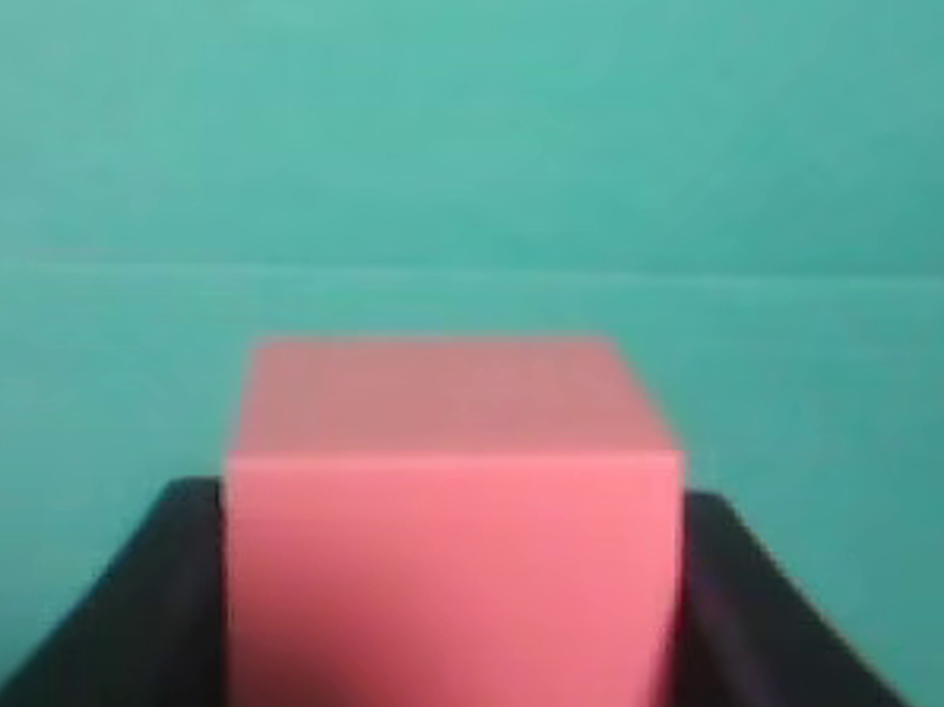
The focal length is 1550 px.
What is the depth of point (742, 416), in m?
0.246
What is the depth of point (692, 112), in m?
0.236
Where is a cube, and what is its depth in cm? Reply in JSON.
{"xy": [454, 512], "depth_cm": 10.2}
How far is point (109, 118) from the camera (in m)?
0.234
